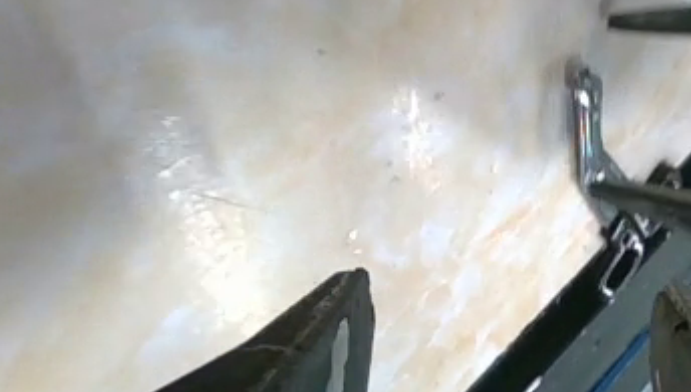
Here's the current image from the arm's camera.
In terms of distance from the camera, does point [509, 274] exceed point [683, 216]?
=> Yes
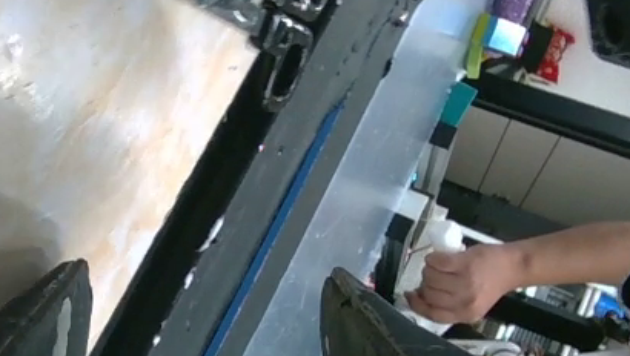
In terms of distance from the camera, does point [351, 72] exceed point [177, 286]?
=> Yes
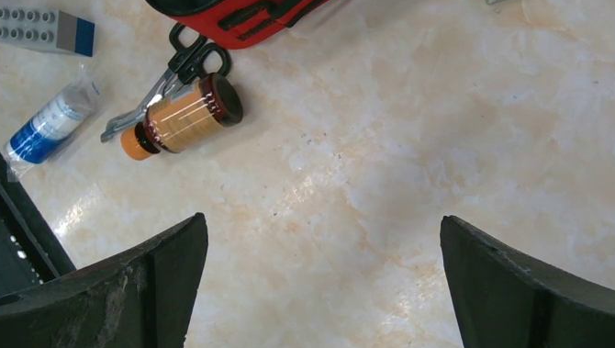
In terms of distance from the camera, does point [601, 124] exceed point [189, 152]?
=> No
